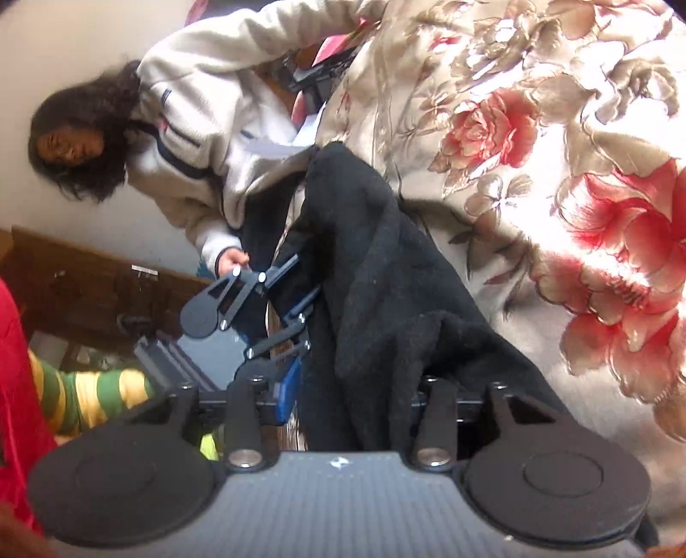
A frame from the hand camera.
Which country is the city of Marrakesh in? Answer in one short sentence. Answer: Marrakesh is in Morocco.
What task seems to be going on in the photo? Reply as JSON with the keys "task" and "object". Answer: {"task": "handling or folding fabric with grippers", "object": "black cloth item"}
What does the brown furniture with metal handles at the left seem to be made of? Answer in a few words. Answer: Brown wood
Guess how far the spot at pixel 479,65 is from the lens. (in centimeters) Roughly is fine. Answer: about 19 centimeters
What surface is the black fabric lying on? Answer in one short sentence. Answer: It is lying on a shiny, light-coloured cover with a pattern of pink and red flowers, which looks like a bedspread.
